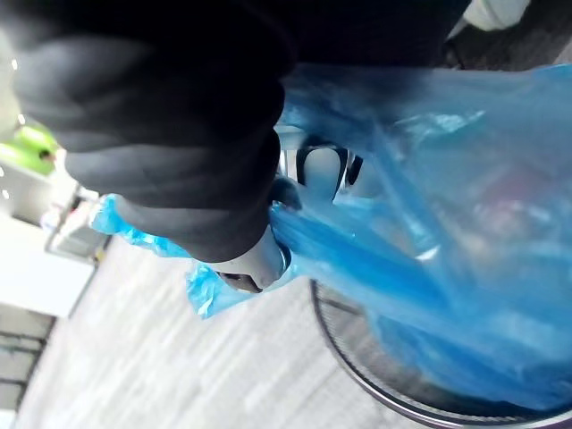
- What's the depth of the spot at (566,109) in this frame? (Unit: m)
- 0.105 m
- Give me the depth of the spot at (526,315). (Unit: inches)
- 5.1 in
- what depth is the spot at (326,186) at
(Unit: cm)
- 11.5 cm
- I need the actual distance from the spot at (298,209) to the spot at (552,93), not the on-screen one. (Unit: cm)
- 11.5 cm
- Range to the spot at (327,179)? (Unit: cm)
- 11.2 cm
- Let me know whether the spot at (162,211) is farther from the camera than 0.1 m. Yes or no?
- No
